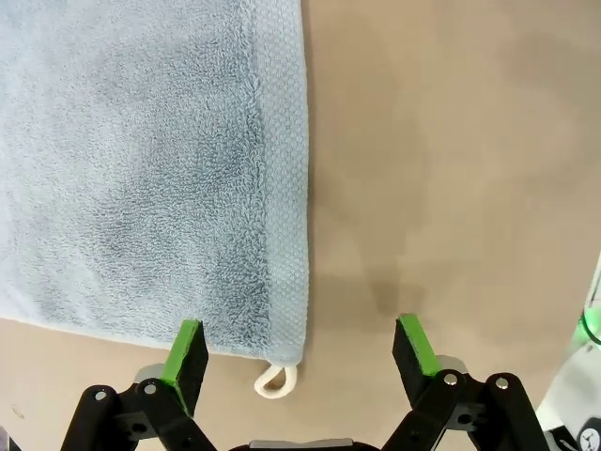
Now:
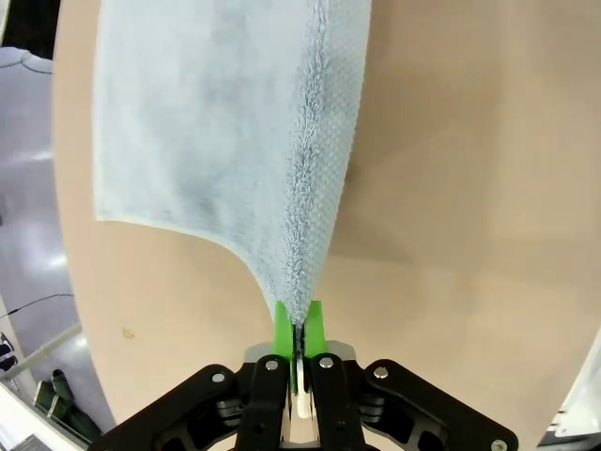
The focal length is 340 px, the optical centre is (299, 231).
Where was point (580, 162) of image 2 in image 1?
[516, 169]
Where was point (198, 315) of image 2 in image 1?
[57, 404]
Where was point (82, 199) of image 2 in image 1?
out of view
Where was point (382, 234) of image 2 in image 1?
hidden
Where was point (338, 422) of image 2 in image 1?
on the gripper
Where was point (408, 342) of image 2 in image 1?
[280, 434]
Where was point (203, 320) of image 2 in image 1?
[64, 409]
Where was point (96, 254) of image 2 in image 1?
out of view
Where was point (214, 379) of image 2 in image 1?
on the gripper
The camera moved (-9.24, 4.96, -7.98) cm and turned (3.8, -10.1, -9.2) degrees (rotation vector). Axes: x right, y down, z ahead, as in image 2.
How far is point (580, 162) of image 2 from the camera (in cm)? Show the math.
Match in image 1: (516, 169)
Lens distortion: too large to triangulate
Depth by eye ≈ 18.7 cm
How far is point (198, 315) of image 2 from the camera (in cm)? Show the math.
Match in image 1: (57, 404)
Lens distortion: too large to triangulate
Depth by eye ≈ 32.0 cm
